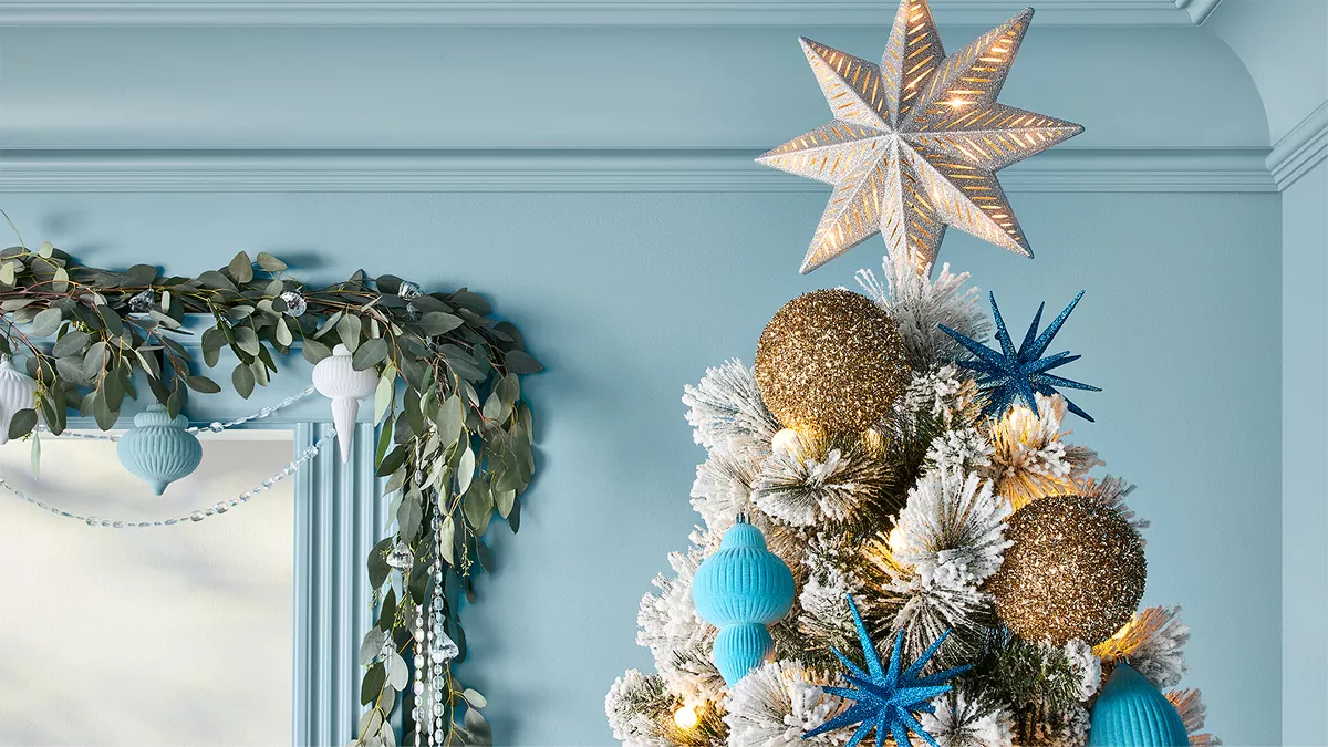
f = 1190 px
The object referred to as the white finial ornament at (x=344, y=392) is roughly 14.8 cm long.
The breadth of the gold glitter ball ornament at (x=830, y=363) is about 12.9 cm.
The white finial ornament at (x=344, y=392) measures 7.4 cm across.
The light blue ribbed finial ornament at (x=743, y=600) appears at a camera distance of 95.4 cm.
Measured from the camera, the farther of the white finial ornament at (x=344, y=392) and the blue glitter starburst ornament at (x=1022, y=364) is the white finial ornament.
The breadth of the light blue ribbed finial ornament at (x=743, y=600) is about 8.1 cm.
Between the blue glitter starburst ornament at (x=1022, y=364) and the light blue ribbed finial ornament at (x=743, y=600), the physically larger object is the blue glitter starburst ornament.
